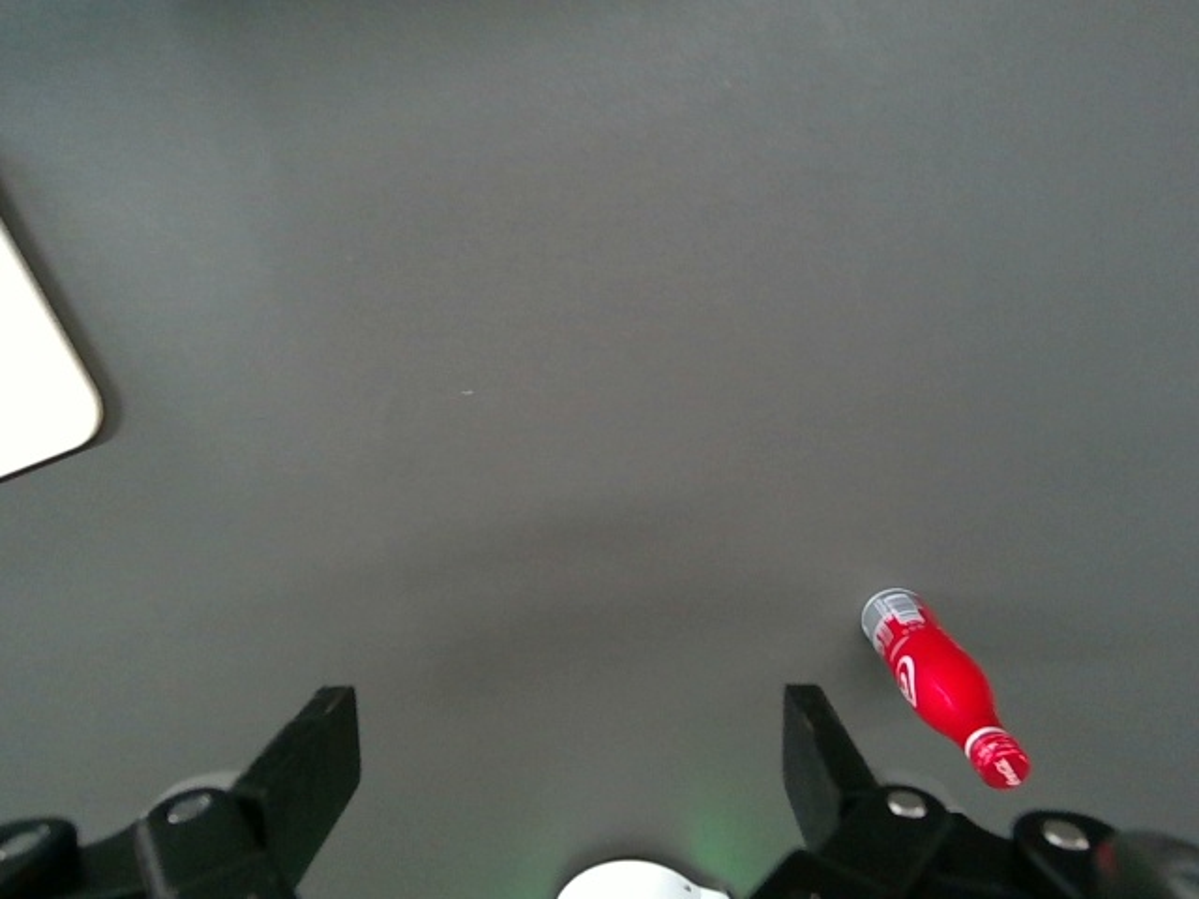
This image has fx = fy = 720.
Question: If the tray at (40, 377) were pushed to the right in the image, would it end up nearer the photo's centre?
Answer: Yes

Question: Because of the coke bottle at (943, 688), which side of the frame is the risky lane, left or right?
Answer: Right

